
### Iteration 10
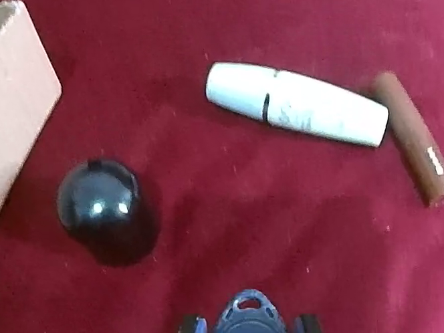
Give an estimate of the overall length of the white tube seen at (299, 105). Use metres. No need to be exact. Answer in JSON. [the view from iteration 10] {"estimate_m": 0.09}

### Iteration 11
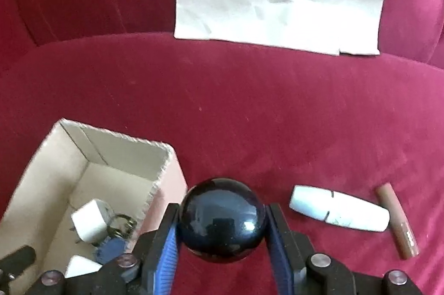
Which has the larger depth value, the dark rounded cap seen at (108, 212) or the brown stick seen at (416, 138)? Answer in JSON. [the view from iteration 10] {"estimate": "brown stick"}
